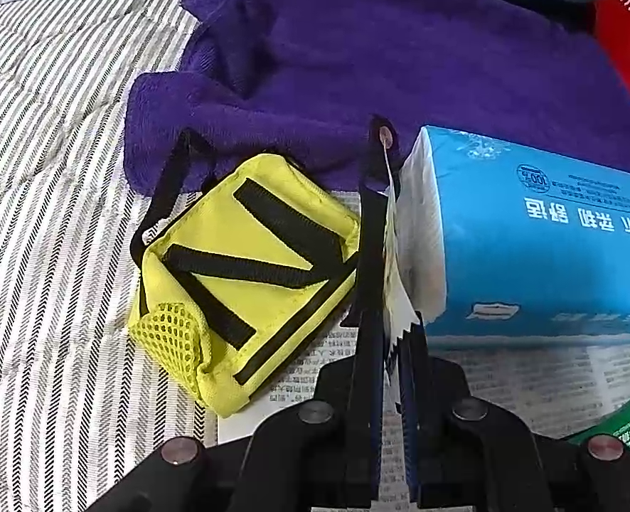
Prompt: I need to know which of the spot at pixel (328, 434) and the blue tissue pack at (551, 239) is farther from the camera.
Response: The blue tissue pack at (551, 239).

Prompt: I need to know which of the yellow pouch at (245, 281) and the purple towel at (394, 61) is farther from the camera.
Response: The purple towel.

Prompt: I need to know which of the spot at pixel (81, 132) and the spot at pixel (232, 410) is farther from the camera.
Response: The spot at pixel (81, 132).

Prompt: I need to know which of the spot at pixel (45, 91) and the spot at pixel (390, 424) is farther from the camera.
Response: The spot at pixel (45, 91).

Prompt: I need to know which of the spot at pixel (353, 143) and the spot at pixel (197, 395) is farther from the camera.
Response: The spot at pixel (353, 143).

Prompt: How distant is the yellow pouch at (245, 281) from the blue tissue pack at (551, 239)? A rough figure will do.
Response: Roughly 0.12 meters.

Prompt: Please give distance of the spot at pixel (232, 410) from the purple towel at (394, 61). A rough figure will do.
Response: Roughly 0.25 meters.

